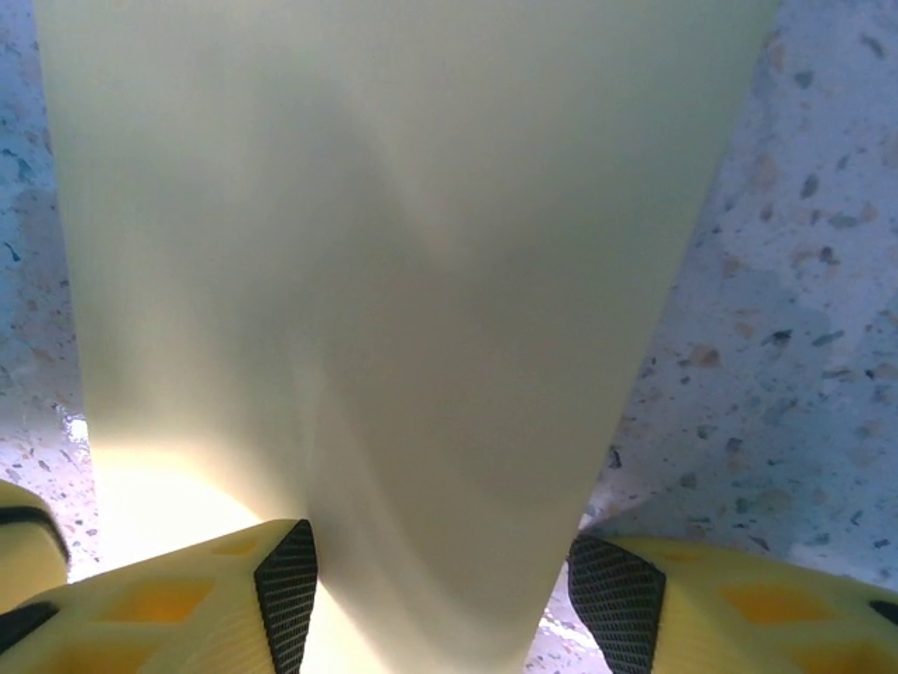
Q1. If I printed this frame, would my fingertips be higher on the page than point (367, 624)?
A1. yes

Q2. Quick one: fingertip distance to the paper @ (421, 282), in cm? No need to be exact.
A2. 5 cm

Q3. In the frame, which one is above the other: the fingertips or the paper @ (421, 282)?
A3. the paper @ (421, 282)

